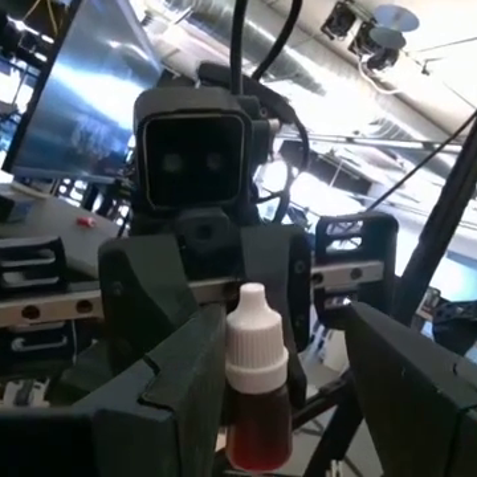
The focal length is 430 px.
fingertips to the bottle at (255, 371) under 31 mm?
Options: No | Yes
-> Yes
